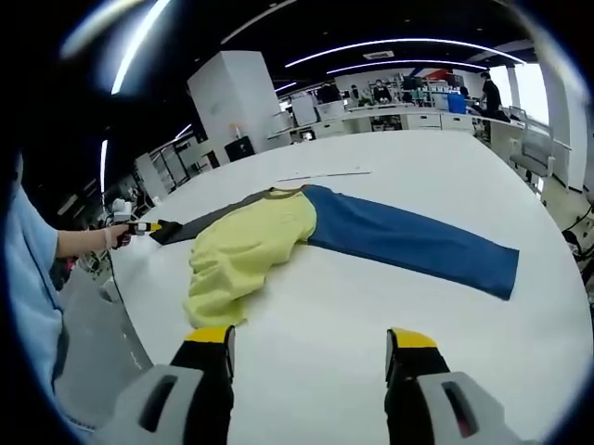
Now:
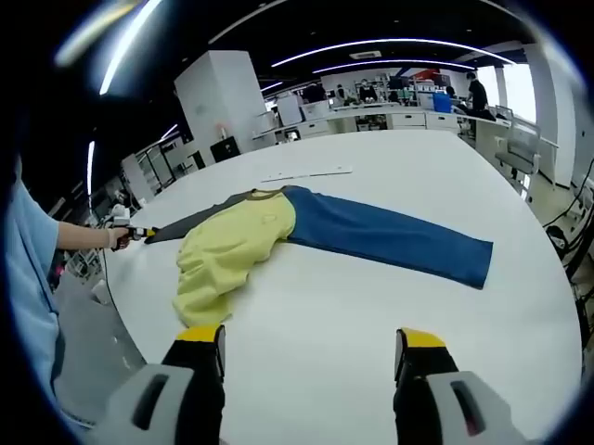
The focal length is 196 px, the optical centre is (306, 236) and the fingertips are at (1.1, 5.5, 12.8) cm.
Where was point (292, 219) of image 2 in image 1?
[313, 219]
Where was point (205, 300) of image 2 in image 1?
[219, 304]
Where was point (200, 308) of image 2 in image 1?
[213, 311]
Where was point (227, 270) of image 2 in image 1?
[243, 272]
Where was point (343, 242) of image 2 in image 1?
[368, 246]
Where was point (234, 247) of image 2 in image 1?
[251, 247]
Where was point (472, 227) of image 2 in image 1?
[496, 233]
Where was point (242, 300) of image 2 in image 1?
[258, 304]
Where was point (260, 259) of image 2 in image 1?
[278, 261]
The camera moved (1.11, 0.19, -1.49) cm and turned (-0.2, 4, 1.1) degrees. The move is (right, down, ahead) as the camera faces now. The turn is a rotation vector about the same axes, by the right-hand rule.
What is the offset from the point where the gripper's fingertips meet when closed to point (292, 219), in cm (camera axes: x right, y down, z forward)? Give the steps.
In image 1: (313, 219)
Lens distortion: small
Corrected for the turn = (313, 219) rotated by (0.2, -4, -1.1) degrees = (299, 218)
Disparity in x = 299 - 292 = 7 px, too small to triangulate
Estimated depth ≈ 35.5 cm
Right of the camera = (x - centre x) × depth / focal length = (292 - 306) × 35.5 / 196 = -2.5 cm
Down from the camera = (y - centre y) × depth / focal length = (219 - 236) × 35.5 / 196 = -3.1 cm
Offset = (right, down, depth) - fingertips = (-2.5, -3.1, 35.5) - (1.1, 5.5, 12.8) = (-3.6, -8.6, 22.7) cm
Between the fingers? no
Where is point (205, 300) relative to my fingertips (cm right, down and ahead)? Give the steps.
In image 1: (219, 304)
Lens distortion: too large to triangulate
Estimated depth ≈ 22.6 cm
Right of the camera ≈ -13.5 cm
Down from the camera ≈ 8.6 cm
Offset = (right, down, depth) - fingertips = (-13.5, 8.6, 22.6) - (1.1, 5.5, 12.8) = (-14.6, 3.1, 9.8) cm
Between the fingers? no
